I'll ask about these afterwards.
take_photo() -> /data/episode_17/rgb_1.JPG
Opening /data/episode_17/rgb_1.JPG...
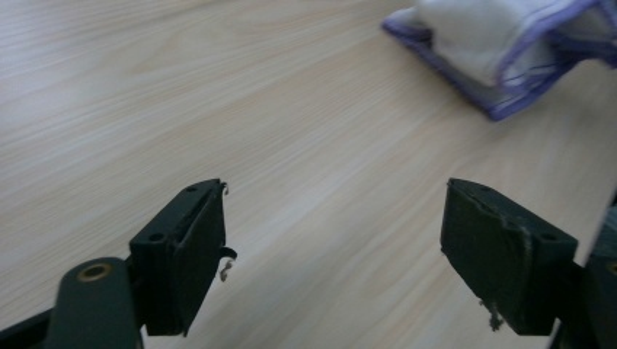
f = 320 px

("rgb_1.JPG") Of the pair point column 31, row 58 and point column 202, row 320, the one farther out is point column 31, row 58.
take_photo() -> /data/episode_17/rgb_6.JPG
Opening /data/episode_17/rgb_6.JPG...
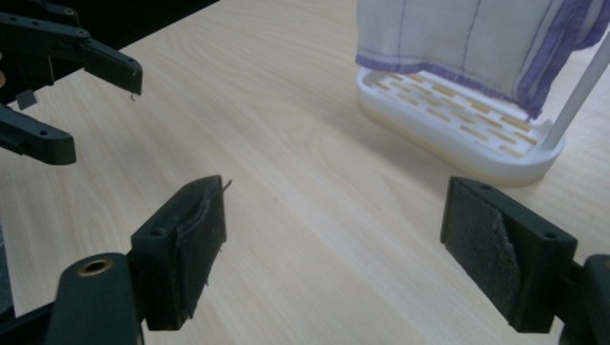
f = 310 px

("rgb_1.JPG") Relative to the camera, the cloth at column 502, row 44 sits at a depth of 18 centimetres.
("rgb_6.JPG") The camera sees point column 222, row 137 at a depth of 30 centimetres.
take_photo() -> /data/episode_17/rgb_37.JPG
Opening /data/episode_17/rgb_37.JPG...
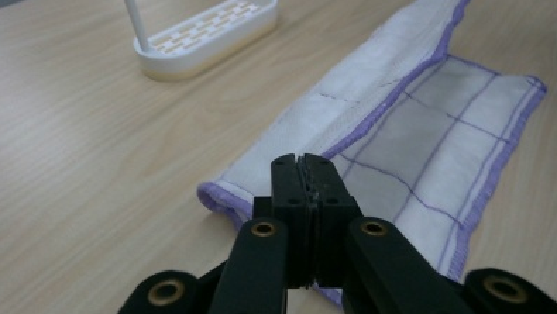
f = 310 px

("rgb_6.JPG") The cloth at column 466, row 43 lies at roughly 18 centimetres from the camera.
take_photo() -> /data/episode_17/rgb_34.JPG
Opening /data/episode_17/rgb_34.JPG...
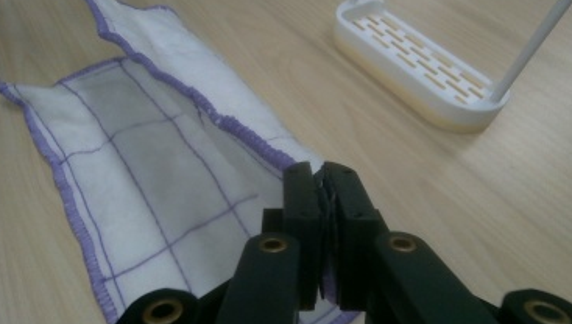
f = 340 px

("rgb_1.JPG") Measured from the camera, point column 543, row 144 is 22 centimetres away.
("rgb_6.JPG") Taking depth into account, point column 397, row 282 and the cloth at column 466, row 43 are 15 centimetres apart.
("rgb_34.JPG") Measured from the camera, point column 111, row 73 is 28 centimetres away.
